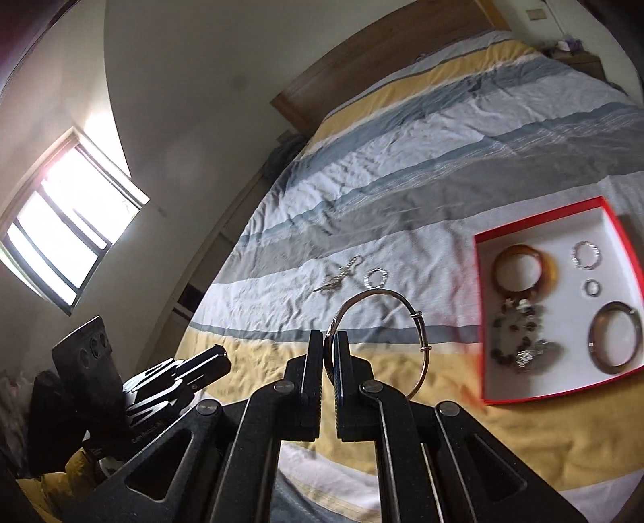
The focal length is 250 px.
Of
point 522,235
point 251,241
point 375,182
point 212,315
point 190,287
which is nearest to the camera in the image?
point 522,235

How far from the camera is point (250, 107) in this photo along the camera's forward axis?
5.787 ft

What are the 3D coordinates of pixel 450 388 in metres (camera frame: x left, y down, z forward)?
(-0.134, 0.125, 0.227)

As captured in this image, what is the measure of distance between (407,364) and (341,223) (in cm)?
40.9

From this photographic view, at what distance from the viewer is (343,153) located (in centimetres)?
99.3

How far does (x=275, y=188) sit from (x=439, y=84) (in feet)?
3.37

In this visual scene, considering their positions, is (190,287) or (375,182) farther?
(190,287)

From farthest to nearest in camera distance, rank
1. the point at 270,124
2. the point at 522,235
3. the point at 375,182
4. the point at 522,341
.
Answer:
the point at 270,124 → the point at 375,182 → the point at 522,235 → the point at 522,341

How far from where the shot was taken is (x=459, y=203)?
1.225ft

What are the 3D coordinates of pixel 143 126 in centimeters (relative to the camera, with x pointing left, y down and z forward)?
(136.5, -108.9, 120.2)

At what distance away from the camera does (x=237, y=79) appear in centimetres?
150.4

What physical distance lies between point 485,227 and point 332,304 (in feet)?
0.95

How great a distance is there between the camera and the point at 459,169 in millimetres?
425

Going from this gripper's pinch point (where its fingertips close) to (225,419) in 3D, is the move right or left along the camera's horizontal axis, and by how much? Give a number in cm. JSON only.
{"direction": "left", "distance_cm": 3.3}

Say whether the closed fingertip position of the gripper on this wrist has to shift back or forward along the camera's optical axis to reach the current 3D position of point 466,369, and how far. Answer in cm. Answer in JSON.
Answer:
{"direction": "forward", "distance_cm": 9.8}

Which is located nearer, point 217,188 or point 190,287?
point 190,287

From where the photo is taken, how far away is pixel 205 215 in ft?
5.30

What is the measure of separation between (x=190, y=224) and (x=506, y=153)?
1.76 meters

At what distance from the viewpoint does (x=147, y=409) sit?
5.10 inches

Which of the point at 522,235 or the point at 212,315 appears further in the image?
the point at 212,315

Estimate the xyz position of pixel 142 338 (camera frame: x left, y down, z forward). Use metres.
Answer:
(1.147, 0.398, 1.182)

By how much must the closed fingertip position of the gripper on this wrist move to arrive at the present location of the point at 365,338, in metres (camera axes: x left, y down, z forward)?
(-0.053, 0.057, 0.218)

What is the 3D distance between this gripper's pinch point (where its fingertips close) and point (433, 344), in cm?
19.9

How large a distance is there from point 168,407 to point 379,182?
2.097ft

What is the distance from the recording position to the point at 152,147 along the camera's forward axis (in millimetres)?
1276

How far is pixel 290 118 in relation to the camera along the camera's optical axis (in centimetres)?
172.9

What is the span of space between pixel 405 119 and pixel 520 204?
2.311 feet
